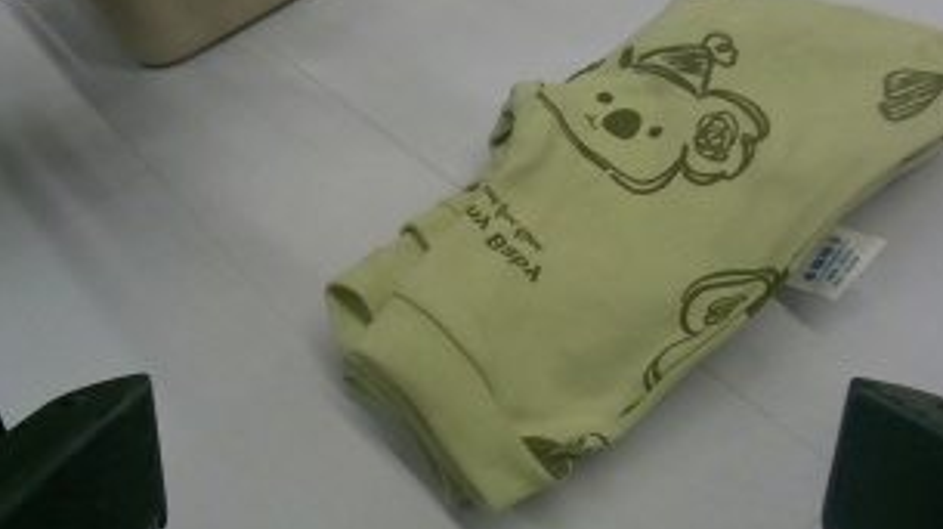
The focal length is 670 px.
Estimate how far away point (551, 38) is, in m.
0.328
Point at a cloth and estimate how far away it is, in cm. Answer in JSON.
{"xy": [641, 249], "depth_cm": 21.9}
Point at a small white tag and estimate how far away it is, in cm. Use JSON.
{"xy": [830, 264], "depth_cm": 21.7}
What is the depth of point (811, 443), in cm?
20.2
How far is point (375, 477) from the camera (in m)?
0.219
